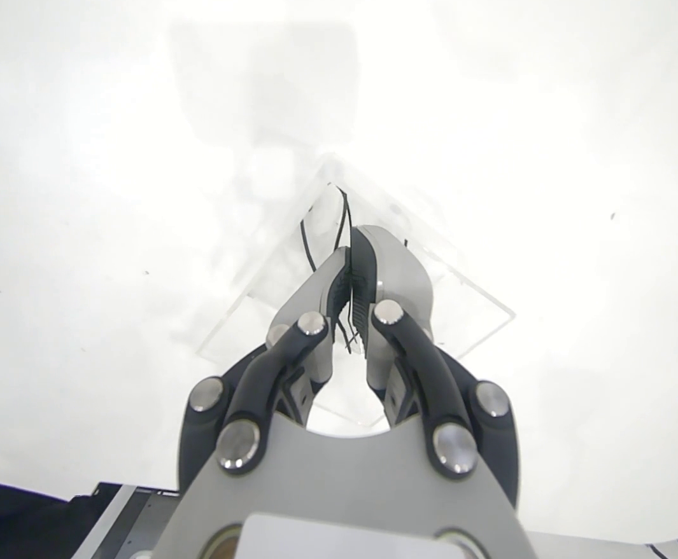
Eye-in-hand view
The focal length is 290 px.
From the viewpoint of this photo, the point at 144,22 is 9.0 centimeters away.
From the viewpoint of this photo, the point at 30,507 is 79.7 centimeters away.
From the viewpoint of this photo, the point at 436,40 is 9.1 centimeters away.
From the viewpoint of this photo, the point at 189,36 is 9.2 centimeters away.
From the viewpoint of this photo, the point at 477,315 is 16.7 centimeters away.
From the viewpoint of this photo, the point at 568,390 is 20.6 centimeters away.
